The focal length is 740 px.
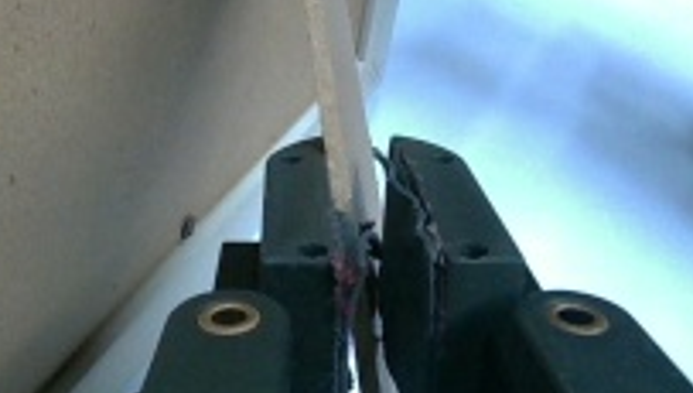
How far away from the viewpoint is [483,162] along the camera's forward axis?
0.294 meters

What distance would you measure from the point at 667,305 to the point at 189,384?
258 mm

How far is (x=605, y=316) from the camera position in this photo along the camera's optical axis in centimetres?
7.3

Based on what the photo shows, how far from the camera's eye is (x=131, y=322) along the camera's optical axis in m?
0.209

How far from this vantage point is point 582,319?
74mm

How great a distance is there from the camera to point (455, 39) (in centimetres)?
33.7

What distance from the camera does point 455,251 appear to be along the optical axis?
8.0cm

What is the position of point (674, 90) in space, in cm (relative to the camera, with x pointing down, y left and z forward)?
(-5.3, -16.1, 37.8)

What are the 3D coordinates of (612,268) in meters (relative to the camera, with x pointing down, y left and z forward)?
(0.026, -0.098, 0.285)

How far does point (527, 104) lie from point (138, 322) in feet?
0.644

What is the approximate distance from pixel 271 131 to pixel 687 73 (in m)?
0.244

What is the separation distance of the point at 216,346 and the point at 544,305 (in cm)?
3.2

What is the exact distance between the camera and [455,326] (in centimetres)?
7.9

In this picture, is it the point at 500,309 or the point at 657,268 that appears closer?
the point at 500,309

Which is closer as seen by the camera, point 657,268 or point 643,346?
point 643,346

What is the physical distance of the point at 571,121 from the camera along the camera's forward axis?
33.2 centimetres

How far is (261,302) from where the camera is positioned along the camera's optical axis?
0.073 m

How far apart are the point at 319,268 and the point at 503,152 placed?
0.233 m

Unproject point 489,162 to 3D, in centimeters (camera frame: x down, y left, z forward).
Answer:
(-1.4, -5.5, 29.5)

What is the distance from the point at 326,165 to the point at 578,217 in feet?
0.688
